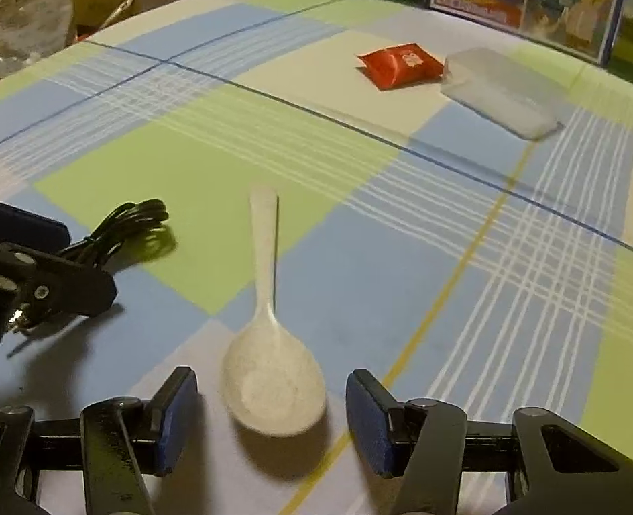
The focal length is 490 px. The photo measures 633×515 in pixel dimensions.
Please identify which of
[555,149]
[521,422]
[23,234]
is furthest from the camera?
[555,149]

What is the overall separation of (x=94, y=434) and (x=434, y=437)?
0.197 ft

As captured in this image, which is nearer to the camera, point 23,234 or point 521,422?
point 521,422

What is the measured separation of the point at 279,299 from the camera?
0.204m

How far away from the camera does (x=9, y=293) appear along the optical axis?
10.6 cm

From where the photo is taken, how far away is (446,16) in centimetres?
52.5

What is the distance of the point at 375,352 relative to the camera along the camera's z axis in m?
0.187

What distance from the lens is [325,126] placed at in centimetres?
31.3

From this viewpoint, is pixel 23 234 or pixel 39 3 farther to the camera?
pixel 39 3

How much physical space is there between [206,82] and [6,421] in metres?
0.322

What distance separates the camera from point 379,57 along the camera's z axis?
1.209 feet

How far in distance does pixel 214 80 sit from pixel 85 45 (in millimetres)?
171

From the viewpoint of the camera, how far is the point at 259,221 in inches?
9.40

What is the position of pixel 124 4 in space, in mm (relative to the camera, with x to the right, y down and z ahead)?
(-438, -598, 1015)

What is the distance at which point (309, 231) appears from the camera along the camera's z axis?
0.778 feet

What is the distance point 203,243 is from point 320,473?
119 mm

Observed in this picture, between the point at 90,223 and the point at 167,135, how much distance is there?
0.090 metres

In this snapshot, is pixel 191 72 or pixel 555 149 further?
pixel 191 72

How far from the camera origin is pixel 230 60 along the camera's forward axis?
1.272 feet

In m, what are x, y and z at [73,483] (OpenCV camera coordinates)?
(-0.070, 0.067, 0.124)

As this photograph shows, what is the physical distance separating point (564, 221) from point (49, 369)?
0.264m

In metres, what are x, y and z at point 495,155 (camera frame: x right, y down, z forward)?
(0.115, -0.064, 0.302)

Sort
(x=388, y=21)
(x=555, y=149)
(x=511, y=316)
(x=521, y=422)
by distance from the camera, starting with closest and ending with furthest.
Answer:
(x=521, y=422), (x=511, y=316), (x=555, y=149), (x=388, y=21)
